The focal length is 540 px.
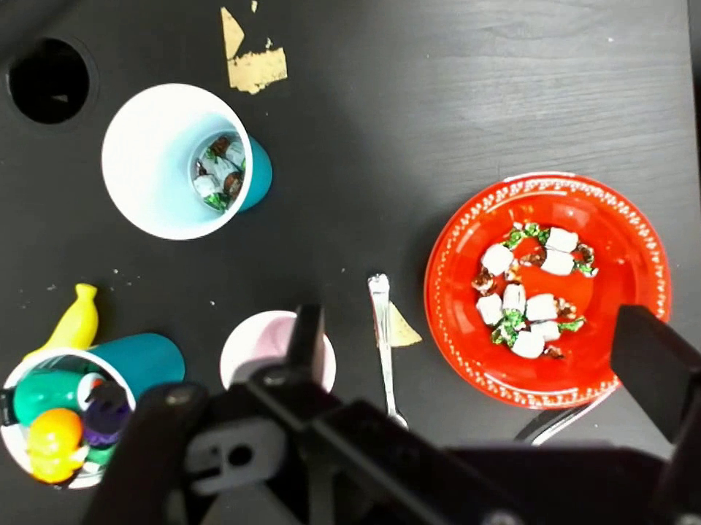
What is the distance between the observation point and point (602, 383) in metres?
0.39

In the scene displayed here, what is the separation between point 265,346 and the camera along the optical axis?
1.267 feet

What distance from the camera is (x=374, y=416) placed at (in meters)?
0.10

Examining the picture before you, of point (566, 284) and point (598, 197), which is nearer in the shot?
point (598, 197)

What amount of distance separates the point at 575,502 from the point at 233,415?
0.07 metres

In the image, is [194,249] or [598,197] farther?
[194,249]

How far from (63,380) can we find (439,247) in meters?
0.27

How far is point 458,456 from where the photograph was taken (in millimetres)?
94

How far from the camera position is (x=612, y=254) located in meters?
0.40

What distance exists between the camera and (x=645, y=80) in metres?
0.41

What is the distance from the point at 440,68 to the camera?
430 millimetres

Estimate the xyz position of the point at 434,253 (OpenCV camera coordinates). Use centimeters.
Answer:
(6.2, -0.7, 39.4)

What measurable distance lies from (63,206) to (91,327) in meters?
0.11

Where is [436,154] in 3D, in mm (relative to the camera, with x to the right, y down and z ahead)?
(70, -88, 438)

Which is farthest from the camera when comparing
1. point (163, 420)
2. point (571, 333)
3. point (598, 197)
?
point (571, 333)

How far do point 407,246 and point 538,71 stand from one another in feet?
0.57

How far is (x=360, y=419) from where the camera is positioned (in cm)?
9.4

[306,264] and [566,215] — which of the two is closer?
[566,215]

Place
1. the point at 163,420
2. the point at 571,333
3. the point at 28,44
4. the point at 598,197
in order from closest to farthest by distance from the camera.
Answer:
1. the point at 163,420
2. the point at 598,197
3. the point at 571,333
4. the point at 28,44

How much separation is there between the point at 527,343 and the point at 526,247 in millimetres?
77

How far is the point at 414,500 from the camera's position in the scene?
74 millimetres

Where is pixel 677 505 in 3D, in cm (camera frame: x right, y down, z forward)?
(4.4, 3.3, 7.1)

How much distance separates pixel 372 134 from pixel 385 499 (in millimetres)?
389
